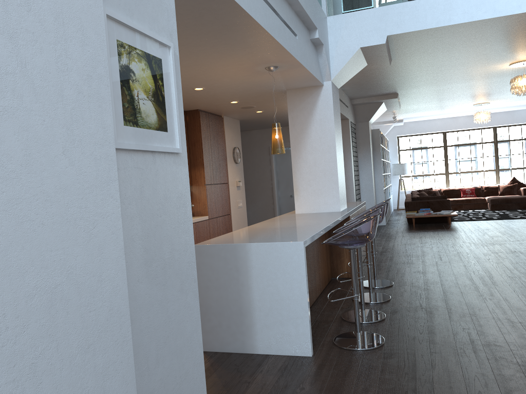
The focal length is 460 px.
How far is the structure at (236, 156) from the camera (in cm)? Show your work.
Endpoints: (235, 146), (237, 163)
Physical size ≈ 30.8 cm
Size in pixels = √((237 − 235)² + (163 − 146)²) = 17 px
Distance = focal length × physical size / size in pixels = 460 × 30.8 / 17 = 833.4 cm
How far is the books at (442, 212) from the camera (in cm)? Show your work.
Endpoints: (432, 213), (451, 211)
Physical size ≈ 43.6 cm
Size in pixels = √((451 − 432)² + (213 − 211)²) = 19 px
Distance = focal length × physical size / size in pixels = 460 × 43.6 / 19 = 1055.6 cm
